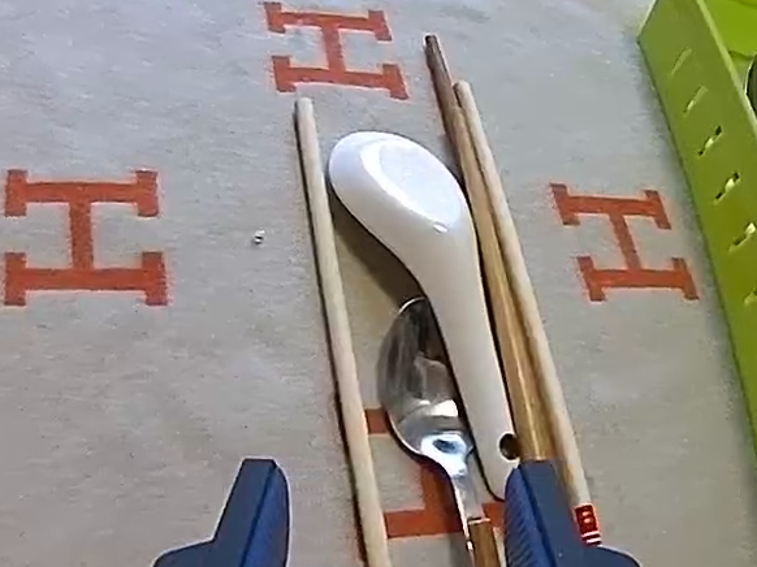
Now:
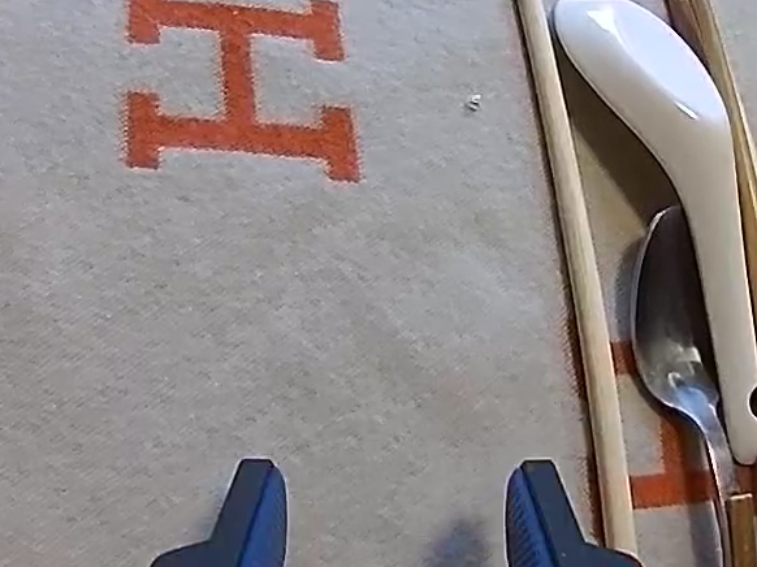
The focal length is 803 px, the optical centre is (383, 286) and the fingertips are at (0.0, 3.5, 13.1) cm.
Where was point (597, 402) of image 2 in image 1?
[354, 456]
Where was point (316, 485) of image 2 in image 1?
[134, 522]
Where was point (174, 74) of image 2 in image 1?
[36, 238]
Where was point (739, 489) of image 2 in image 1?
[485, 519]
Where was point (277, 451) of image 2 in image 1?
[107, 497]
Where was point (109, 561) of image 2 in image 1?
out of view
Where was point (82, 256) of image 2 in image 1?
out of view
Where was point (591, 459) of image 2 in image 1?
[353, 500]
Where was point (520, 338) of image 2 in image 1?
[291, 412]
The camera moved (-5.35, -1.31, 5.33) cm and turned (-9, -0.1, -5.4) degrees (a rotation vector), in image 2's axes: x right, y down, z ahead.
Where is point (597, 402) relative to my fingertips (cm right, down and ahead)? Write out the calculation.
Match in image 1: (354, 456)
Lens distortion: small
Without the rotation = (354, 456) rotated by (9, 0.1, 5.4) degrees = (346, 324)
Disparity in x = 346 - 597 = -251 px
Pixels from centre = 346 - 383 = -37 px
Depth = (focal length · move right - pixels from centre · move ahead) / disparity = (803 · (-5.35) - (-37) · 5.33) / (-251) = (-4296.05 - (-197.21)) / (-251) = -4098.84 / (-251) = 16.3 cm
Right of the camera ≈ 4.5 cm
Down from the camera ≈ 2.4 cm
Offset = (right, down, depth) - fingertips = (4.5, 2.4, 16.3) - (0.0, 3.5, 13.1) = (4.5, -1.1, 3.2) cm
Between the fingers? no
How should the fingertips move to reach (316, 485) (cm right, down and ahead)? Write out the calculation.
Match in image 1: (134, 522)
Lens distortion: too large to triangulate
Depth ≈ 14.0 cm
Right of the camera = (x - centre x) · depth / focal length = (316 - 383) · 14.0 / 803 = -1.2 cm
Down from the camera = (y - centre y) · depth / focal length = (485 - 286) · 14.0 / 803 = 3.5 cm
Offset = (right, down, depth) - fingertips = (-1.2, 3.5, 14.0) - (0.0, 3.5, 13.1) = (-1.2, 0.0, 0.9) cm
Between the fingers? maybe
